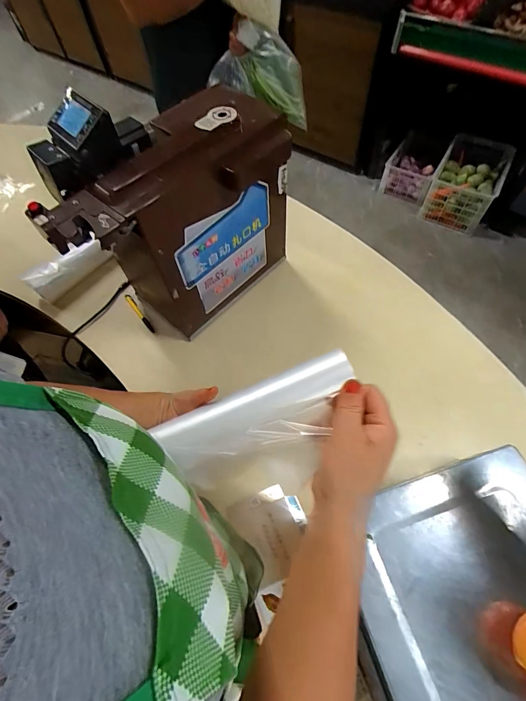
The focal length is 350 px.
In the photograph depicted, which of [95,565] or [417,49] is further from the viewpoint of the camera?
[417,49]

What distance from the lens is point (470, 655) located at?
15.45 inches

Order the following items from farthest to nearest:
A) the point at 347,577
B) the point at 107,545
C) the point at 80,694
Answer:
the point at 347,577
the point at 107,545
the point at 80,694

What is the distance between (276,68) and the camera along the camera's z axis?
1029mm

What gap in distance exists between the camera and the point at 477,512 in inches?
18.05

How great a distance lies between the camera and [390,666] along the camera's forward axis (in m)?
0.387

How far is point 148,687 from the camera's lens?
0.553 ft

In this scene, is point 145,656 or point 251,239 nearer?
point 145,656

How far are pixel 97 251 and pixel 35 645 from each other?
82.6 centimetres

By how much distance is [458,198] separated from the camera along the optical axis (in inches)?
63.72

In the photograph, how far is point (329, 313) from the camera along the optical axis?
840 millimetres

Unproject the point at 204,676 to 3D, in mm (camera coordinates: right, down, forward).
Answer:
(-32, 179, 192)

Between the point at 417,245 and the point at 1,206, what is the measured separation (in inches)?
69.39

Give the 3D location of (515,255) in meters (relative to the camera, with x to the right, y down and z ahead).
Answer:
(1.139, -0.428, 1.576)

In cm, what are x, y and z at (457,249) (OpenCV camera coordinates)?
(92.4, -48.1, 166.0)

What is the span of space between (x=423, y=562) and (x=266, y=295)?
0.592m

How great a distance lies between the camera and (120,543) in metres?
0.210

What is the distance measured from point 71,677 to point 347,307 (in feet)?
2.559

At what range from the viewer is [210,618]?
8.31 inches

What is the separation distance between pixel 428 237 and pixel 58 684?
202.5 cm

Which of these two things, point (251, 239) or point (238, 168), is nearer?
point (238, 168)

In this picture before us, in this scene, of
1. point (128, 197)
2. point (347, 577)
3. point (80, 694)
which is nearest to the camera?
point (80, 694)

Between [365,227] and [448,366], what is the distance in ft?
4.688
